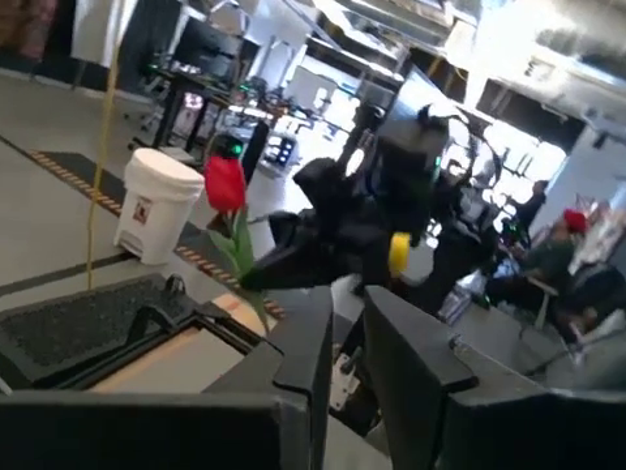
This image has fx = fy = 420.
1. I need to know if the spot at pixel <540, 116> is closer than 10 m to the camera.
yes
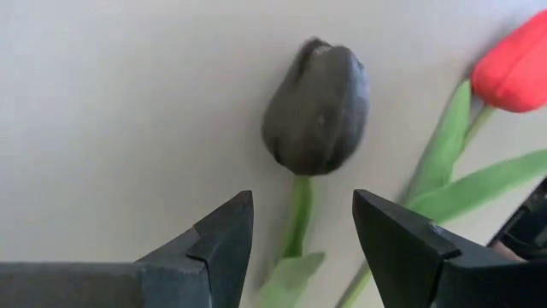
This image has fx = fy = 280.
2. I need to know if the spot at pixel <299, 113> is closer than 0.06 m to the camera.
no
